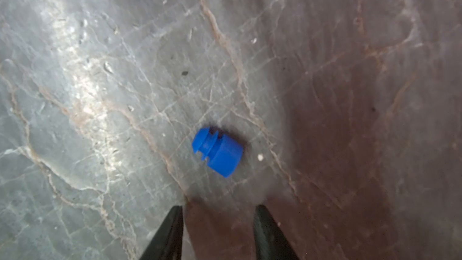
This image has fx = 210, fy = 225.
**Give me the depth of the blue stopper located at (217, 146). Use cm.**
8.8 cm

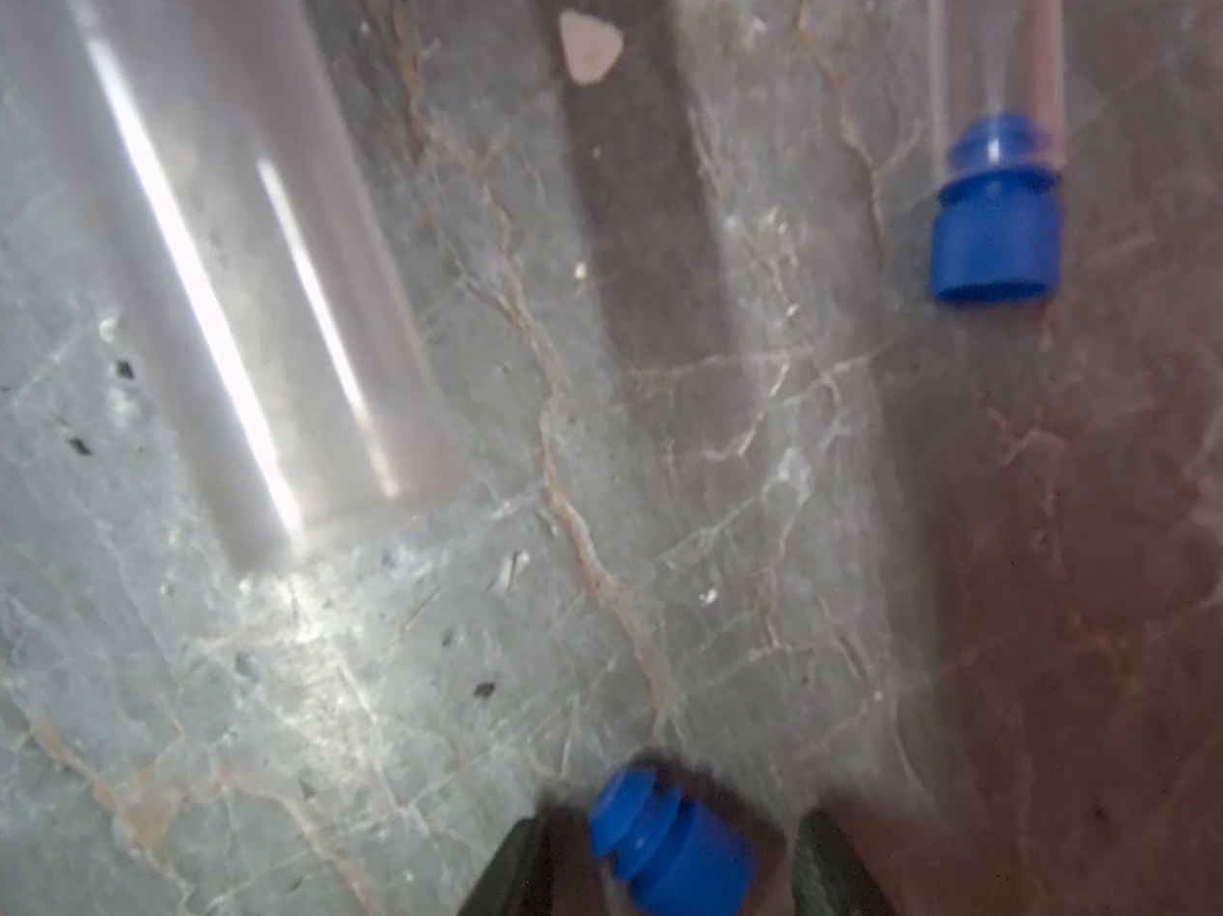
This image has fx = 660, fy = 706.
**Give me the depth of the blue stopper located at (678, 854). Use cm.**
8.7 cm

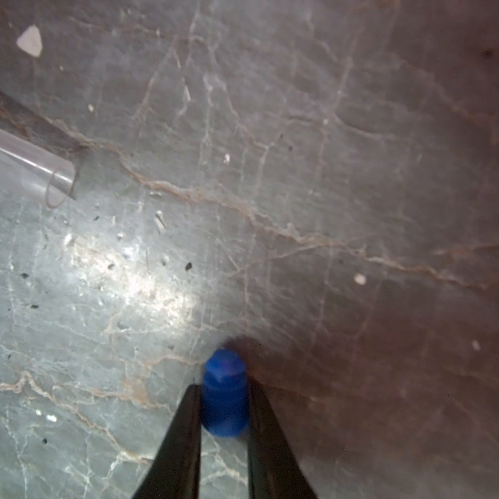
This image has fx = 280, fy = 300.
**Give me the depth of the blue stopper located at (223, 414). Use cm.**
8.7 cm

